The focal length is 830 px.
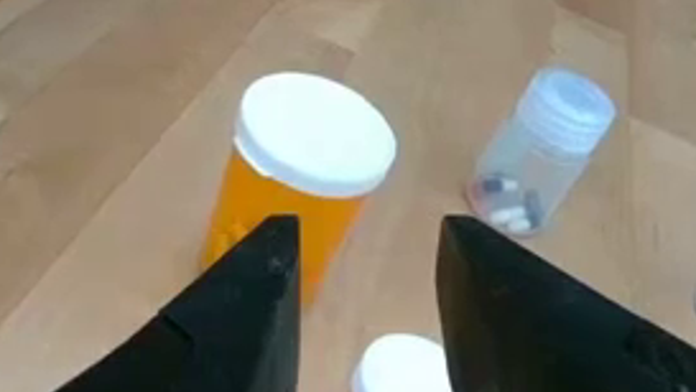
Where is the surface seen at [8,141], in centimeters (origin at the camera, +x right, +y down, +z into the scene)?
(-11.9, -1.9, 28.1)

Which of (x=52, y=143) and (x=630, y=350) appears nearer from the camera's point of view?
(x=630, y=350)

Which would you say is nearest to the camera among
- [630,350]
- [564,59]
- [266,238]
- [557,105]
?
[630,350]

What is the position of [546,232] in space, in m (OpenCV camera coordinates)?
(0.080, 0.014, 0.347)

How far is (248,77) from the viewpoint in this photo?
355mm

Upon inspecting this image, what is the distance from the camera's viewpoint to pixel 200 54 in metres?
0.356

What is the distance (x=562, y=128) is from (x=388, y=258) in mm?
79

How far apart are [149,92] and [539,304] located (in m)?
0.268

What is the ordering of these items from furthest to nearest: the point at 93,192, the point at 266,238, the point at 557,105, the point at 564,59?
the point at 564,59, the point at 557,105, the point at 93,192, the point at 266,238

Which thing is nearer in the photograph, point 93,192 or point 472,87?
point 93,192

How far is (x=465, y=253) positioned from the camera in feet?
0.309

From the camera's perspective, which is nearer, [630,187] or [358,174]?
[358,174]

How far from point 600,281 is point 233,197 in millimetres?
167

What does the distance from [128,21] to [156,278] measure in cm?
14.4

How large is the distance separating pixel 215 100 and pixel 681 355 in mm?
283

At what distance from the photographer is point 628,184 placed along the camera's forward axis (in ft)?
1.292

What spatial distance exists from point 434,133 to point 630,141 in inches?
4.60

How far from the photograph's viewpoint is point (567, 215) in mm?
361

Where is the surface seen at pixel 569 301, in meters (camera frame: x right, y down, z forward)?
(0.021, 0.010, 0.081)

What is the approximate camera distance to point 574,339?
73 mm

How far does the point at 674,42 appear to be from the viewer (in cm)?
53.7

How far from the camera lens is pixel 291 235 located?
3.90 inches

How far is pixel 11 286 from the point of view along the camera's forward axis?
24.0 centimetres
